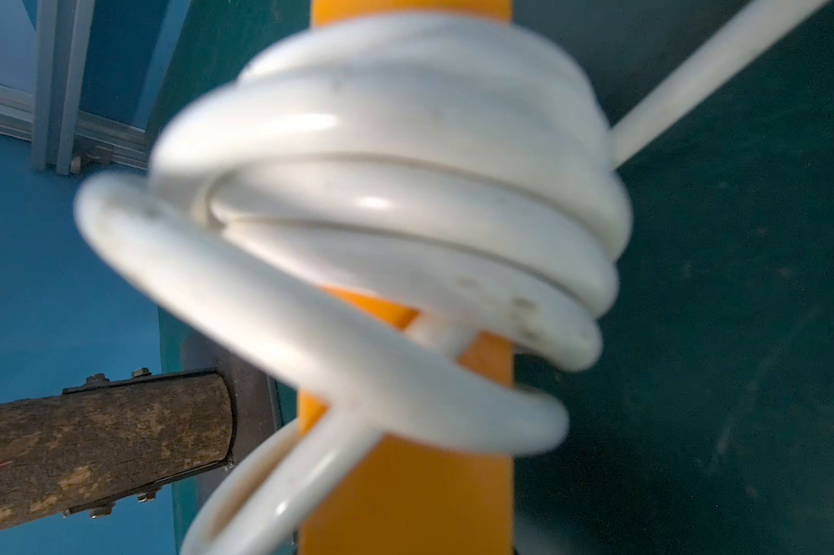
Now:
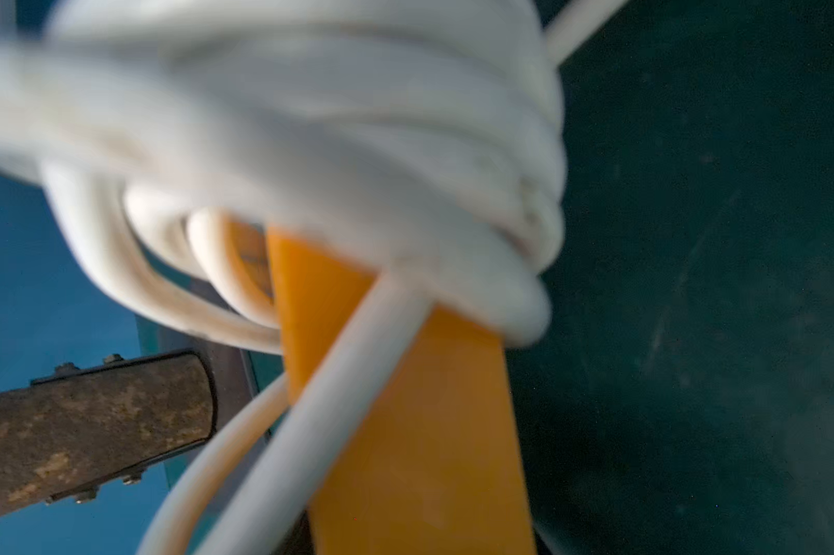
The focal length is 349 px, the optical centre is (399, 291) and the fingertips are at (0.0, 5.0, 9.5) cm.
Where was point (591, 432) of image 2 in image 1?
[644, 526]
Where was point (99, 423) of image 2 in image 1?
[123, 439]
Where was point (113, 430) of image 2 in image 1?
[136, 447]
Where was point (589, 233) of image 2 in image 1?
[652, 324]
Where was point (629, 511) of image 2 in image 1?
out of view
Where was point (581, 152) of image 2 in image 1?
[651, 246]
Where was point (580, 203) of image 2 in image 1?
[645, 294]
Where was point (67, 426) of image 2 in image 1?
[93, 440]
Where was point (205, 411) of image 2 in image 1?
[224, 434]
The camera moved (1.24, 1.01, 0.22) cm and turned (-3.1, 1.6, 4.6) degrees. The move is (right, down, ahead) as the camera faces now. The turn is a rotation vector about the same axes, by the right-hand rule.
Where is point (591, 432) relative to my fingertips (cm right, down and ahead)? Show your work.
In image 1: (644, 526)
Lens distortion: small
With the camera's turn undone = (644, 526) rotated by (3.1, -1.6, -4.6) degrees = (639, 477)
Parallax in x = 639 - 591 = 48 px
Pixels from centre = 639 - 399 = 240 px
Depth = (focal length · move right - pixels from centre · move ahead) / parallax = (349 · 1.24 - 240 · 0.22) / 48 = (432.76 - 52.8) / 48 = 379.96 / 48 = 7.9 cm
Right of the camera ≈ 4.4 cm
Down from the camera ≈ 3.0 cm
Offset = (right, down, depth) - fingertips = (4.4, 3.0, 7.9) - (0.0, 5.0, 9.5) = (4.4, -2.0, -1.6) cm
Between the fingers? no
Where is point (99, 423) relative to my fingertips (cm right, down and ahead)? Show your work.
In image 1: (123, 439)
Lens distortion: small
With the camera's turn undone = (123, 439) rotated by (3.1, -1.6, -4.6) degrees = (126, 442)
Parallax in x = 126 - 99 = 27 px
Pixels from centre = 126 - 399 = -273 px
Depth = (focal length · move right - pixels from centre · move ahead) / parallax = (349 · 1.24 - (-273) · 0.22) / 27 = (432.76 - (-60.06)) / 27 = 492.82 / 27 = 18.3 cm
Right of the camera ≈ -15.8 cm
Down from the camera ≈ 6.5 cm
Offset = (right, down, depth) - fingertips = (-15.8, 6.5, 18.3) - (0.0, 5.0, 9.5) = (-15.8, 1.5, 8.8) cm
Between the fingers? no
